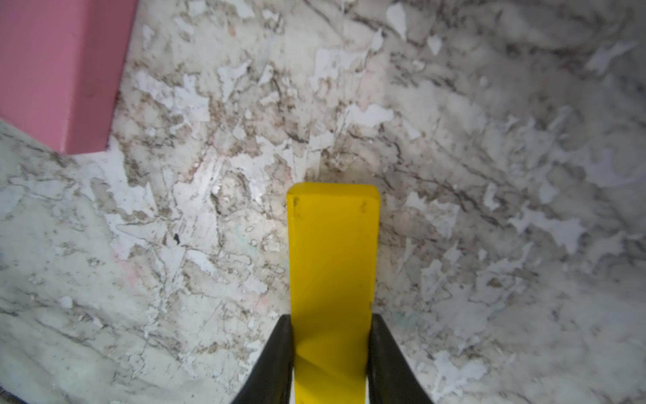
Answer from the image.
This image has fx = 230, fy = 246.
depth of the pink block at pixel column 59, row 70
around 7.2 cm
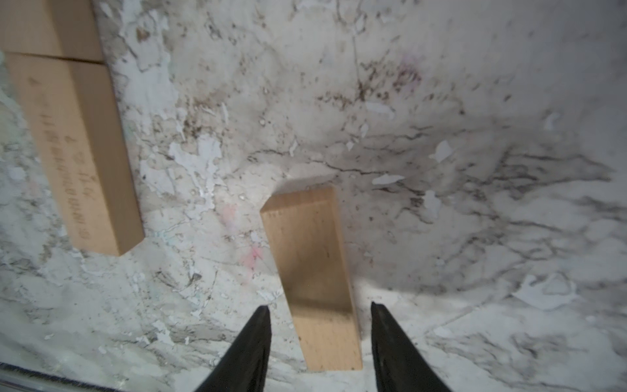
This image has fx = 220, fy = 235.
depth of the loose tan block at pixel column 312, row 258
around 9.0 cm
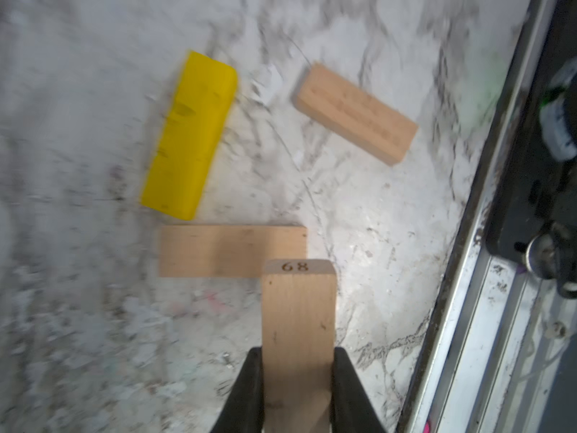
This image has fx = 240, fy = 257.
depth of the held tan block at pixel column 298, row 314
around 7.6 cm
